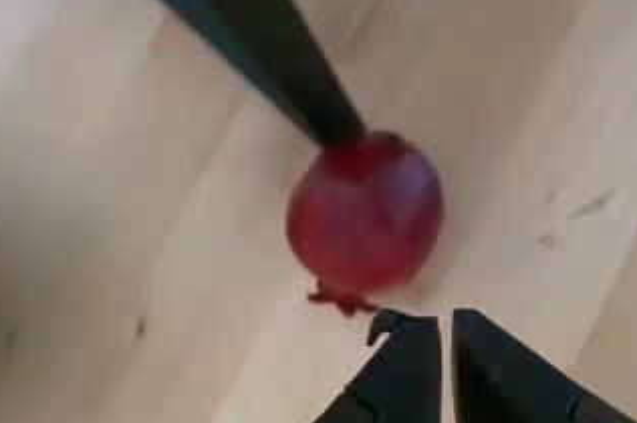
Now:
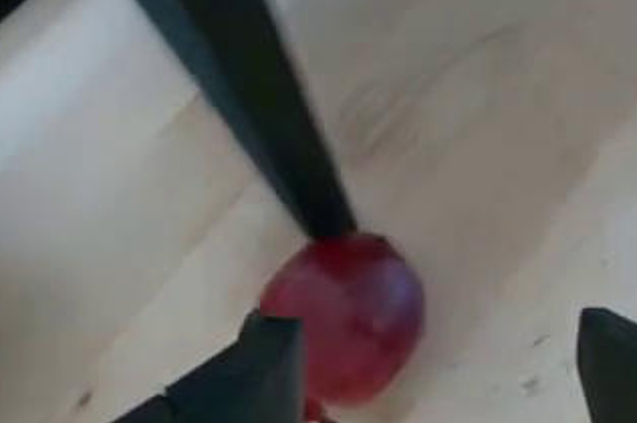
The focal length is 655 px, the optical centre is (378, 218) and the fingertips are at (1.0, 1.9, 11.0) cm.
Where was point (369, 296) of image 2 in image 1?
[389, 195]
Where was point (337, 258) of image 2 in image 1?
[352, 162]
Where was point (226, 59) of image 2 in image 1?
[232, 8]
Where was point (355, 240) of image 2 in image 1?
[367, 143]
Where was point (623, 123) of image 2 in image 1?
out of view
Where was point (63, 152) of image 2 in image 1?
[48, 93]
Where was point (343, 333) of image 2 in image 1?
[371, 232]
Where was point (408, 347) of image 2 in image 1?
[431, 234]
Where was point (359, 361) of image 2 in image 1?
[390, 255]
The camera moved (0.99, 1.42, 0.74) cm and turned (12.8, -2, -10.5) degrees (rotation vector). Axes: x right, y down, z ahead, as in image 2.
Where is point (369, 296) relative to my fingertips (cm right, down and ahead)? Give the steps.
In image 1: (389, 195)
Lens distortion: small
Corrected for the turn = (389, 195) rotated by (-12.8, 2, 10.5) degrees = (403, 347)
Disparity in y = 347 − 296 = 51 px
Pixels from centre = 347 − 218 = 129 px
Depth = (focal length × move down − pixels from centre × move ahead) ÷ disparity = (655 × 1.42 − 129 × 0.74) ÷ 51 = (930.1 − 95.46) ÷ 51 = 834.64 ÷ 51 = 16.4 cm
Right of the camera = (x − centre x) × depth ÷ focal length = (369 − 378) × 16.4 ÷ 655 = -0.2 cm
Down from the camera = (y − centre y) × depth ÷ focal length = (296 − 218) × 16.4 ÷ 655 = 2.0 cm
Offset = (right, down, depth) − fingertips = (-0.2, 2.0, 16.4) − (1.0, 1.9, 11.0) = (-1.2, 0.1, 5.4) cm
Would the fingertips close on that exact spot? no
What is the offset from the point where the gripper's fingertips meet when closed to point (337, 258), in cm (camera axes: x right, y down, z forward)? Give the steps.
In image 1: (352, 162)
Lens distortion: small
Corrected for the turn = (352, 162) rotated by (-12.8, 2, 10.5) degrees = (372, 306)
Disparity in y = 306 − 258 = 48 px
Pixels from centre = 306 − 218 = 88 px
Depth = (focal length × move down − pixels from centre × move ahead) ÷ disparity = (655 × 1.42 − 88 × 0.74) ÷ 48 = (930.1 − 65.12) ÷ 48 = 864.98 ÷ 48 = 18.0 cm
Right of the camera = (x − centre x) × depth ÷ focal length = (337 − 378) × 18.0 ÷ 655 = -1.1 cm
Down from the camera = (y − centre y) × depth ÷ focal length = (258 − 218) × 18.0 ÷ 655 = 1.1 cm
Offset = (right, down, depth) − fingertips = (-1.1, 1.1, 18.0) − (1.0, 1.9, 11.0) = (-2.1, -0.8, 7.0) cm
Would the fingertips close on that exact spot? no
